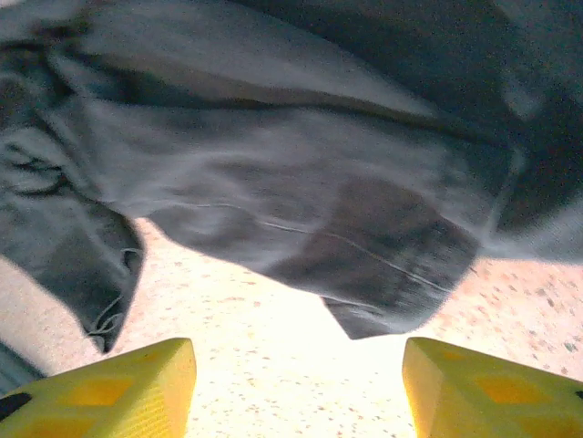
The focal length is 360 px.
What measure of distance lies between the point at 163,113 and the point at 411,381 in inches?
5.87

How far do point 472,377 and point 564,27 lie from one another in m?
0.13

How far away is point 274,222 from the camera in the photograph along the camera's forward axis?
0.18 metres

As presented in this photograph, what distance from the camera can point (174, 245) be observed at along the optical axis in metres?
0.27

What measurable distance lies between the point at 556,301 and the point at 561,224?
0.04 m

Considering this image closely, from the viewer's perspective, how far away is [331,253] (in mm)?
177

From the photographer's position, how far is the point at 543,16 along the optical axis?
0.13 meters

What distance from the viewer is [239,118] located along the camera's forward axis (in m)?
0.16

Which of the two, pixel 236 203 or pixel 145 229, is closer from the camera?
pixel 236 203

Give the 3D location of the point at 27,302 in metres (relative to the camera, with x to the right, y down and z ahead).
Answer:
(-0.294, 0.088, 0.391)

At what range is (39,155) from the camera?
25.2 centimetres

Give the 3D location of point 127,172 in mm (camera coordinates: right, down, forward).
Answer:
(-84, -26, 180)

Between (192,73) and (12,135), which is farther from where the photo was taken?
(12,135)

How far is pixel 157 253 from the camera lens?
276 mm

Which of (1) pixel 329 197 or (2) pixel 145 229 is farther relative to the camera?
(2) pixel 145 229

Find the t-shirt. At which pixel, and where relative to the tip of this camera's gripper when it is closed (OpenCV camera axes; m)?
[274,174], offset (-0.010, -0.057, 0.075)

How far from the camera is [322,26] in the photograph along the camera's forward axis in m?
0.15

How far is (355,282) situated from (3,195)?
1.023 feet
